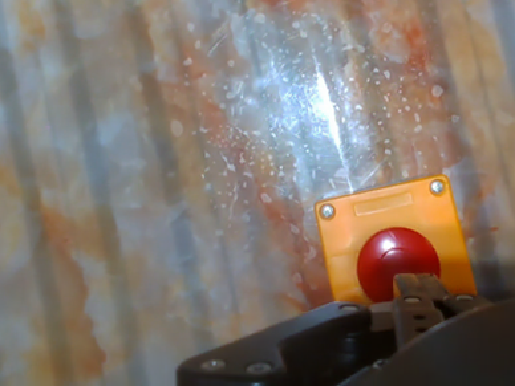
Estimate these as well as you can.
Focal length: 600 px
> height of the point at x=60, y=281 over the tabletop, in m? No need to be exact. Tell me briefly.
The point at x=60, y=281 is 0.00 m above the tabletop.
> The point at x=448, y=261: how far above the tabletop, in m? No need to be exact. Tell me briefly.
Relative to the tabletop, the height of the point at x=448, y=261 is 0.07 m.
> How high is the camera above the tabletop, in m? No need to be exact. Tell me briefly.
The lens's height over the tabletop is 0.38 m.
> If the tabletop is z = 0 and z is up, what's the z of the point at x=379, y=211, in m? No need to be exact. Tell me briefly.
Relative to the tabletop, the height of the point at x=379, y=211 is 0.07 m.
